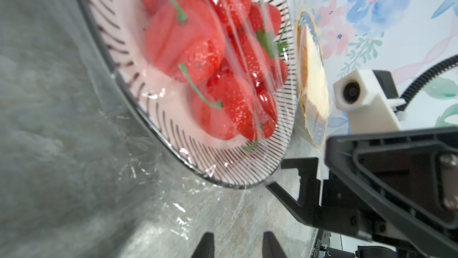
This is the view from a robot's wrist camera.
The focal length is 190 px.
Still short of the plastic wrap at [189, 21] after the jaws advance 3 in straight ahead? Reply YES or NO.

NO

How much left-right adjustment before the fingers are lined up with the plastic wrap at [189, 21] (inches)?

Left 0.9 in

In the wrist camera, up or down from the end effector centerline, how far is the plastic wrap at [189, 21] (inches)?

Up 3.5 in

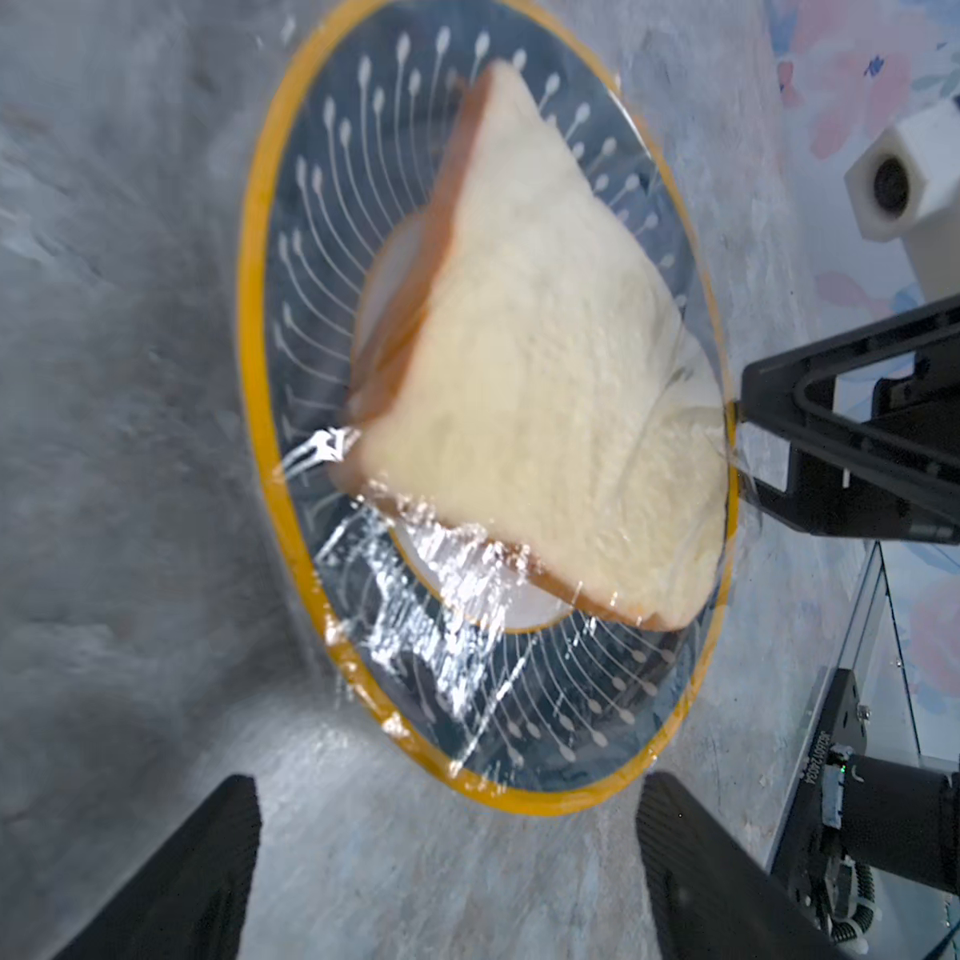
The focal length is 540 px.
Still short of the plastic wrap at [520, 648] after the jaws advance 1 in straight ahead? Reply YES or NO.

YES

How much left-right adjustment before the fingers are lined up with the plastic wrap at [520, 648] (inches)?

Right 0.7 in

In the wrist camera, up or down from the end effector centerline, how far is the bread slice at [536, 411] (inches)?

Up 1.9 in

